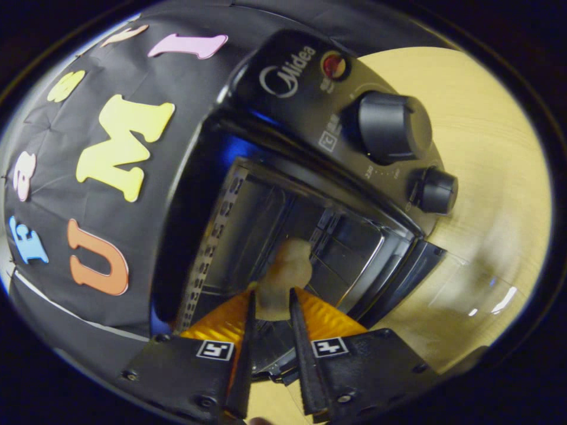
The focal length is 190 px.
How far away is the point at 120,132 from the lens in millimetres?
389

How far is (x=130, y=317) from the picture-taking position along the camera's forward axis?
416 mm

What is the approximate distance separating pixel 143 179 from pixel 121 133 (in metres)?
0.218

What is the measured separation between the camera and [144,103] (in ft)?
1.276

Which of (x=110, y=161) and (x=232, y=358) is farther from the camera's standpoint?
(x=110, y=161)

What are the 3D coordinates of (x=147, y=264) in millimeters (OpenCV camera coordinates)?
(-479, 209, 520)

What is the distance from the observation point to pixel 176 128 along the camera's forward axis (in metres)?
0.464

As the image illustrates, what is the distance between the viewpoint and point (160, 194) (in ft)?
1.643

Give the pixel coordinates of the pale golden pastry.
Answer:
(289, 274)

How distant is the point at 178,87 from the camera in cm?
41.3

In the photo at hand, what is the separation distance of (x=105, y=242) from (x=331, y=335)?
739mm

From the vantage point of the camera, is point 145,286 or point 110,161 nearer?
point 110,161

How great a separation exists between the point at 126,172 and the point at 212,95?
0.398 meters

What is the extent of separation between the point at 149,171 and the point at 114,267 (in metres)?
0.413

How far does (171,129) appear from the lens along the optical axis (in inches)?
18.07

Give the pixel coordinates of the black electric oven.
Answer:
[302,177]

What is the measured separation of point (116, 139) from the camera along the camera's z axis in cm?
38.7

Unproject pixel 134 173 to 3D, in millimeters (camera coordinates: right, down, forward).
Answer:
(-471, -149, 450)
